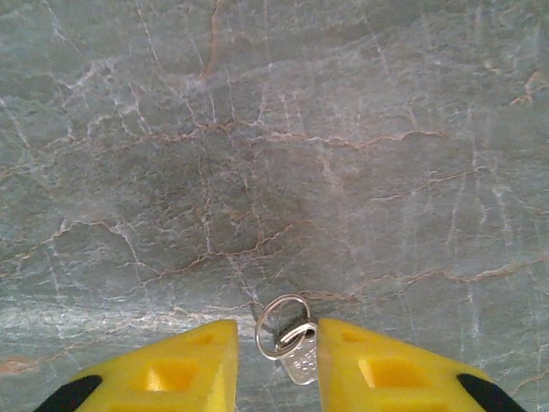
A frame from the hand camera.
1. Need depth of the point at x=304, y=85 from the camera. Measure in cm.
11.2
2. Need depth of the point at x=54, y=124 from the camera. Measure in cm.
10.5
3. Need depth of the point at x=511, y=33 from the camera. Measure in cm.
11.8
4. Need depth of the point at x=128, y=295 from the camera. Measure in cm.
11.9
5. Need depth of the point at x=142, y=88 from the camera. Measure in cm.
10.6
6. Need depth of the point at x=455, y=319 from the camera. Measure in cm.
14.0
